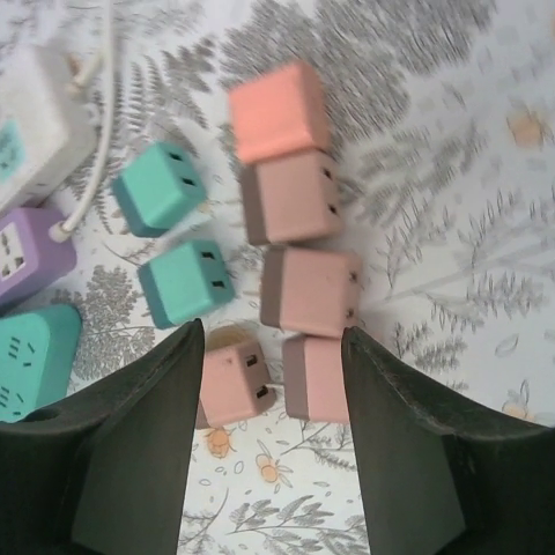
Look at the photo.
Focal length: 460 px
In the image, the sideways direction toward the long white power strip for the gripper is left.
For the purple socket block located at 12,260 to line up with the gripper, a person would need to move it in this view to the right.
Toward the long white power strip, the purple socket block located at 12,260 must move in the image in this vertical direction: up.
